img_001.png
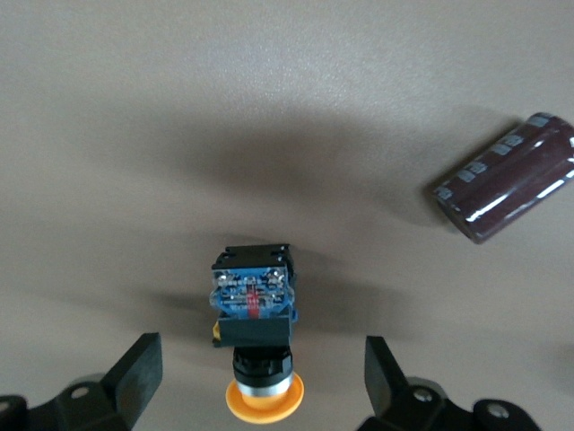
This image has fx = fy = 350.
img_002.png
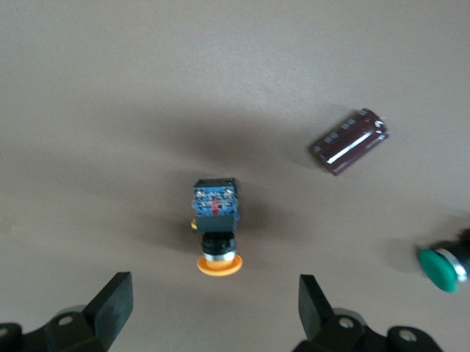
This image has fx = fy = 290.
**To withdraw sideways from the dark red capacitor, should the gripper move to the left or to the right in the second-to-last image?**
Left

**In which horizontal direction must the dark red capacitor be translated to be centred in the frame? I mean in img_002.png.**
Left

